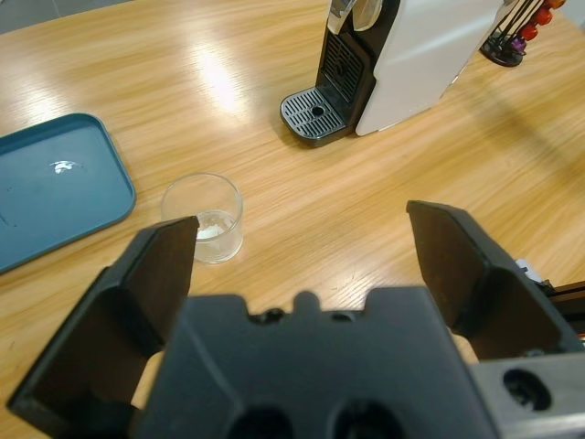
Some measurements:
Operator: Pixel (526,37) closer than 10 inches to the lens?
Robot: Nope
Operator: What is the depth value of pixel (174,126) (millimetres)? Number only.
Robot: 376
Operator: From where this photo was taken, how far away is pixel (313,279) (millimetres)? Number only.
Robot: 329
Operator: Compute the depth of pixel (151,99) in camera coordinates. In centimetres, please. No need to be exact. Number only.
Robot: 39
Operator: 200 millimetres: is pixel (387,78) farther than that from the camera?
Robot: Yep
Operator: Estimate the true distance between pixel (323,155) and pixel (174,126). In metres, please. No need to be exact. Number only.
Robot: 0.21
